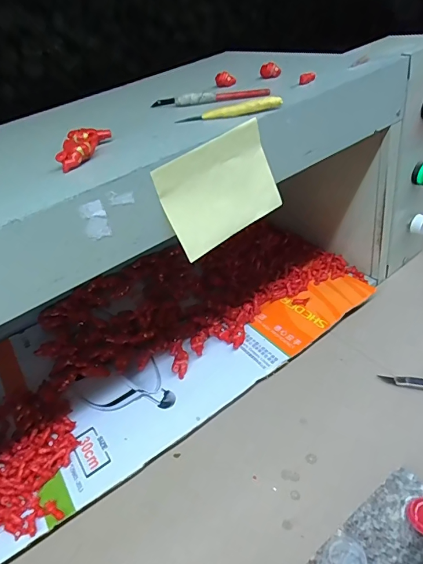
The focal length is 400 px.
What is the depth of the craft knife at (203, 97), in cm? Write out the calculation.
Edges: (151, 104), (269, 89)
Real size parallel to the image plane: about 11.2 cm
Apparent size = sqrt((269 - 151)^2 + (104 - 89)^2) = 119 px
Distance from the camera = focal length * real size / apparent size = 400 * 11.2 / 119 = 37.6 cm
